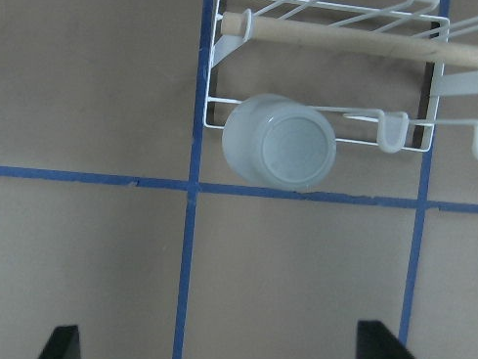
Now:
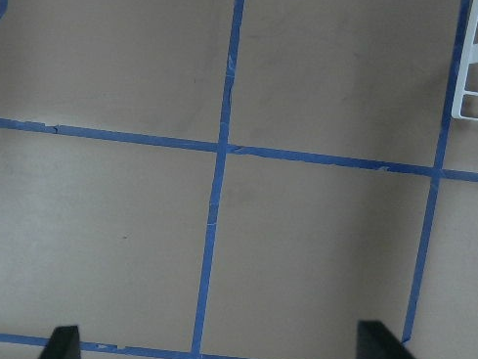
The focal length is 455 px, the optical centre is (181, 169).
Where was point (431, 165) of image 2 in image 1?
[186, 179]
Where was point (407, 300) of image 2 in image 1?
[172, 326]
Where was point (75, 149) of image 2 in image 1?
out of view
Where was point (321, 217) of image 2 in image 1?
[68, 239]
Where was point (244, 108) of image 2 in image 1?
out of view
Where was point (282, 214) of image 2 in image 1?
[25, 238]
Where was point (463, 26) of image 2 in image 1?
[209, 27]
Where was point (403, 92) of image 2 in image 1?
[147, 100]
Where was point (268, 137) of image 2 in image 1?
[1, 154]
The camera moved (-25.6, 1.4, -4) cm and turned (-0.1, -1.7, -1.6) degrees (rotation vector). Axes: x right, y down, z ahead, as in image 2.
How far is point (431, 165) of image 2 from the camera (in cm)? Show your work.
Same point in image 1: (186, 179)
Lens distortion: small
With the camera's turn undone = (186, 179) rotated by (0.1, 1.7, 1.6) degrees = (199, 179)
Disparity in x = 199 - 431 = -232 px
Pixels from centre = 199 - 181 = 18 px
Depth = (focal length * move right - pixels from centre * move ahead) / disparity = (455 * (-25.6) - 18 * (-4)) / (-232) = (-11648 - (-72)) / (-232) = -11576 / (-232) = 49.9 cm
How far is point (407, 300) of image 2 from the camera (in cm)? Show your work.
Same point in image 1: (172, 326)
Lens distortion: small
With the camera's turn undone = (172, 326) rotated by (0.1, 1.7, 1.6) degrees = (181, 325)
Disparity in x = 181 - 407 = -226 px
Pixels from centre = 181 - 181 = 0 px
Depth = (focal length * move right - pixels from centre * move ahead) / disparity = (455 * (-25.6) - 0 * (-4)) / (-226) = (-11648 - 0) / (-226) = -11648 / (-226) = 51.5 cm
